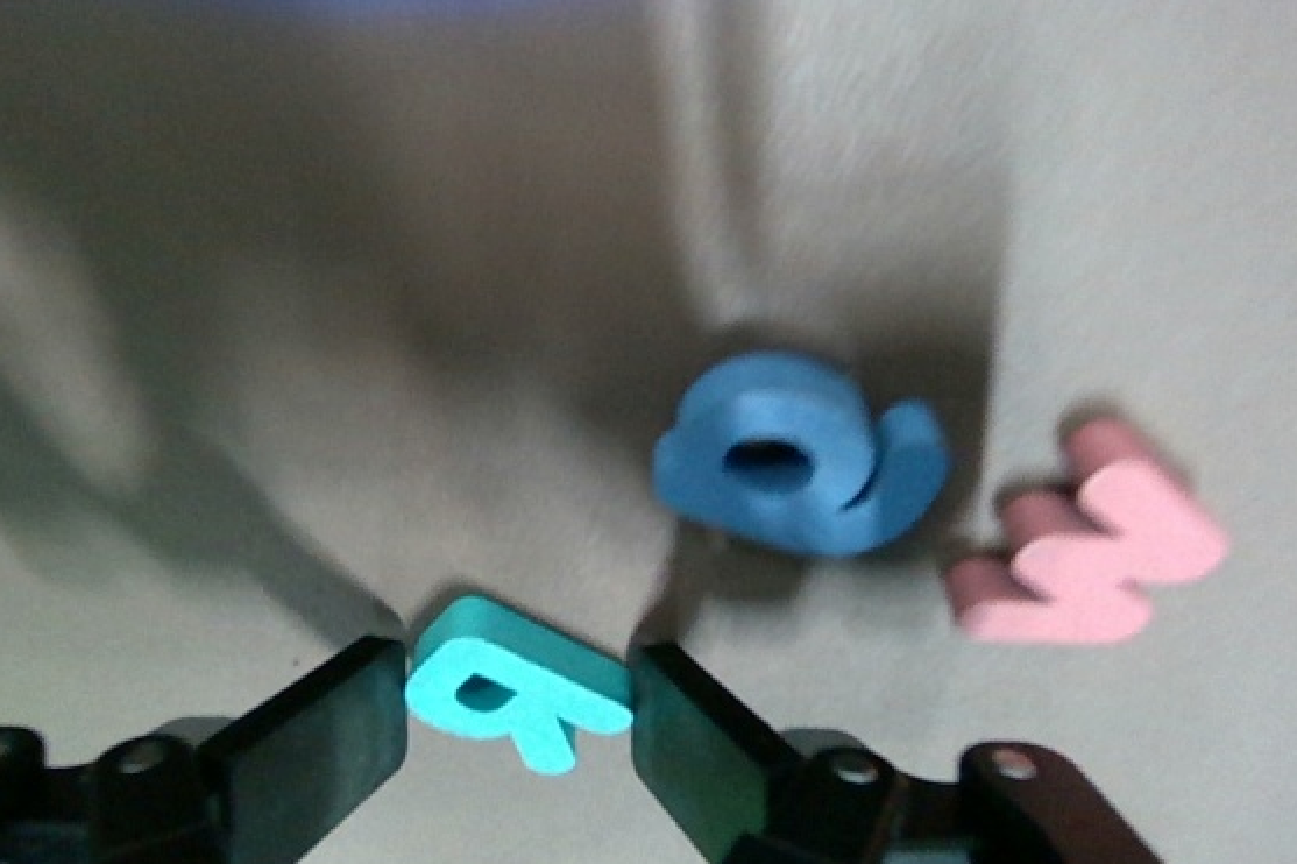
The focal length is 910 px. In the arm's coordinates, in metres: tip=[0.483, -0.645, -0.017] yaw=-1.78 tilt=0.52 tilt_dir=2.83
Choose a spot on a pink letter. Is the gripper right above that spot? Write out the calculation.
Pink letter: pixel (1086, 553)
Going straight down, the gripper lands at: (523, 686)
Offset right in the image ≈ 0.077 m
Offset up in the image ≈ 0.056 m
Image right, in the arm's axes = (cos(yaw), sin(yaw)) = (cos(-1.78), sin(-1.78)) = (-0.208, -0.978)
Image up, in the arm's axes = (-sin(yaw), cos(yaw)) = (0.978, -0.208)
Move = offset right · image right + offset up · image up = 0.077 · (-0.208, -0.978) + 0.056 · (0.978, -0.208) = (0.039, -0.087) m
New position = tip + move = (0.483, -0.645) + (0.039, -0.087) = (0.522, -0.732) m
Distance to move = √(0.039² + (-0.087)²) = 0.095 m
Lined up (within 0.02 m)? 0.095 ≥ 0.02, so no
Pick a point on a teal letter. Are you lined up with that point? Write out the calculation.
Teal letter: pixel (515, 683)
Going straight down, the gripper lands at: (523, 686)
Offset right in the image ≈ 0.002 m
Offset up in the image ≈ 0.024 m
Image right, in the arm's axes = (cos(yaw), sin(yaw)) = (cos(-1.78), sin(-1.78)) = (-0.208, -0.978)
Image up, in the arm's axes = (-sin(yaw), cos(yaw)) = (0.978, -0.208)
Move = offset right · image right + offset up · image up = 0.002 · (-0.208, -0.978) + 0.024 · (0.978, -0.208) = (0.023, -0.007) m
New position = tip + move = (0.483, -0.645) + (0.023, -0.007) = (0.506, -0.652) m
Distance to move = √(0.023² + (-0.007)²) = 0.024 m
Lined up (within 0.02 m)? 0.024 ≥ 0.02, so no
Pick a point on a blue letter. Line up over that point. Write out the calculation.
Blue letter: pixel (799, 459)
Going straight down, the gripper lands at: (523, 686)
Offset right in the image ≈ 0.040 m
Offset up in the image ≈ 0.068 m
Image right, in the arm's axes = (cos(yaw), sin(yaw)) = (cos(-1.78), sin(-1.78)) = (-0.208, -0.978)
Image up, in the arm's axes = (-sin(yaw), cos(yaw)) = (0.978, -0.208)
Move = offset right · image right + offset up · image up = 0.040 · (-0.208, -0.978) + 0.068 · (0.978, -0.208) = (0.058, -0.053) m
New position = tip + move = (0.483, -0.645) + (0.058, -0.053) = (0.541, -0.698) m
Distance to move = √(0.058² + (-0.053)²) = 0.079 m
Lined up before the move (within 0.02 m)? 0.079 ≥ 0.02, so no
